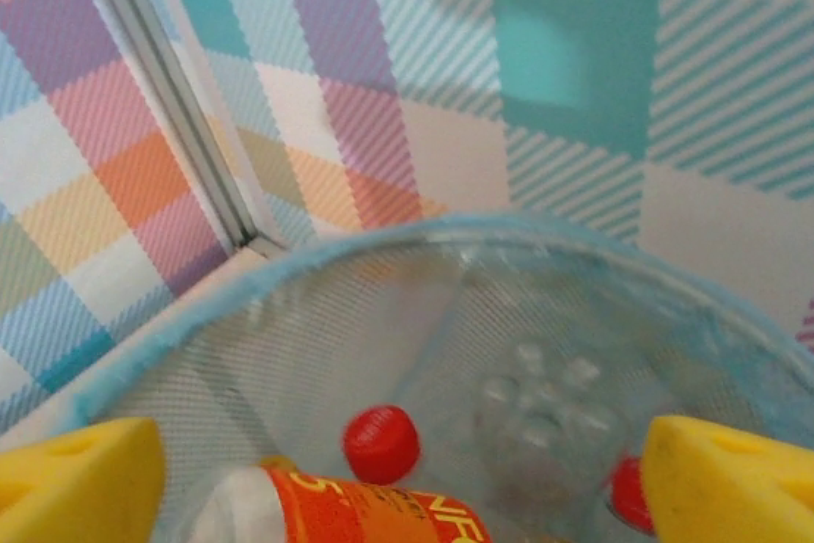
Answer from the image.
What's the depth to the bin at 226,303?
Around 23.3 centimeters.
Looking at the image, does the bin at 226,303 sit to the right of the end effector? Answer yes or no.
No.
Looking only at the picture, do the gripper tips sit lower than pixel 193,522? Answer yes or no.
No.
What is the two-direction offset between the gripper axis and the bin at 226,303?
Left by 7.0 centimeters / down by 5.6 centimeters.
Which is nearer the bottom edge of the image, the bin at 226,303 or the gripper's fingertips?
The gripper's fingertips.
